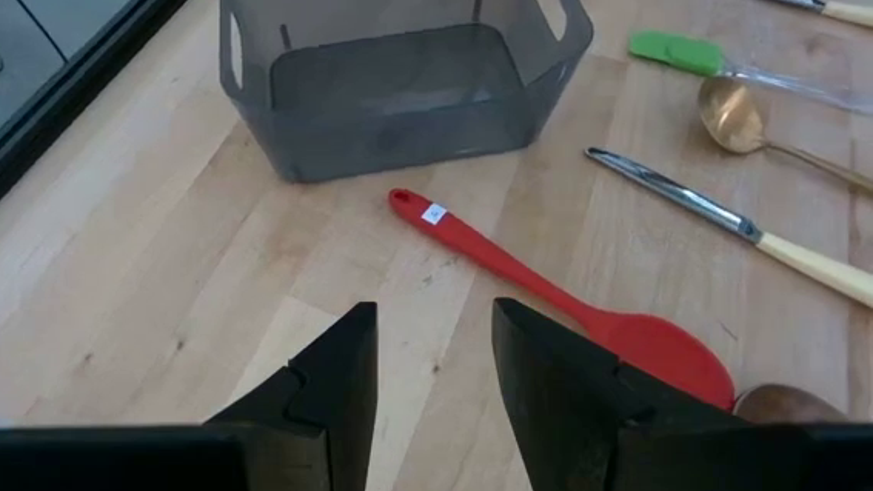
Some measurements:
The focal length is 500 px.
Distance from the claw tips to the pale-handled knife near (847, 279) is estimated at 27 centimeters.
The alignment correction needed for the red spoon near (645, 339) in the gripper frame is 12 centimeters to the right and 8 centimeters down.
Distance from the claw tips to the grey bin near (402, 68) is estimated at 28 centimeters.
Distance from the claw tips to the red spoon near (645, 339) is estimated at 18 centimeters.
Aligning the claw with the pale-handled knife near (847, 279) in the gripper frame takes 23 centimeters to the right and 6 centimeters down.
